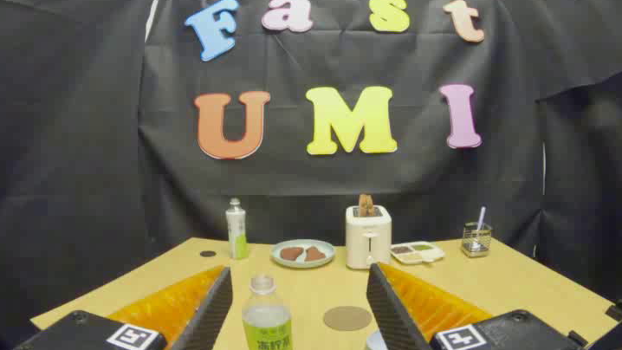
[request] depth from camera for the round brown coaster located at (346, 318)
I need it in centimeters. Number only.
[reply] 48.2
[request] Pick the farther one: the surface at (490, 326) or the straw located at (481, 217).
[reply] straw located at (481, 217)
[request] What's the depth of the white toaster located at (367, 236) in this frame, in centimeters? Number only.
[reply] 71.8
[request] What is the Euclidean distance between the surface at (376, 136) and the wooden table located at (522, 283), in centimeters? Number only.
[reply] 78.5
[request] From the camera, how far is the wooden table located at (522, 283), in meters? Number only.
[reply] 0.478
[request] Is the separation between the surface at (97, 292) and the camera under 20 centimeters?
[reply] no
